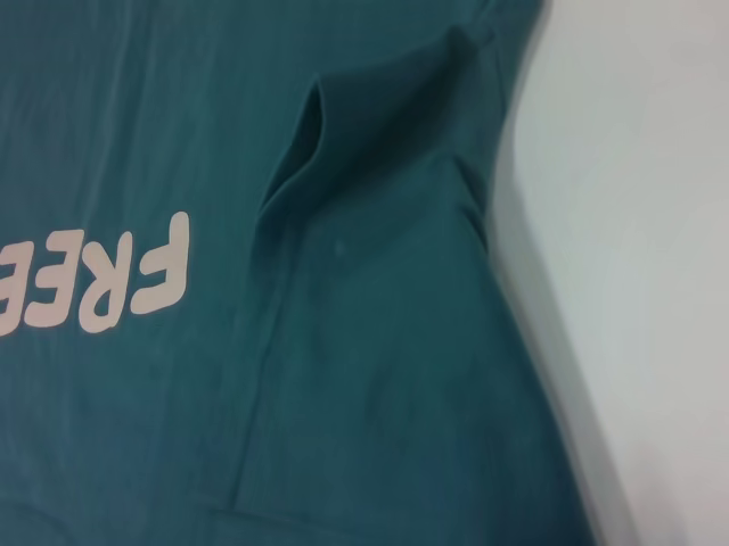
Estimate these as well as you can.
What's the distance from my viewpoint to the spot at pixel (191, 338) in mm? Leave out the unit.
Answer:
300
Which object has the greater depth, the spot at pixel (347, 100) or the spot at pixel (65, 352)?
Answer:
spot at pixel (65, 352)
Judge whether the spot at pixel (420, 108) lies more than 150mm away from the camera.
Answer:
yes
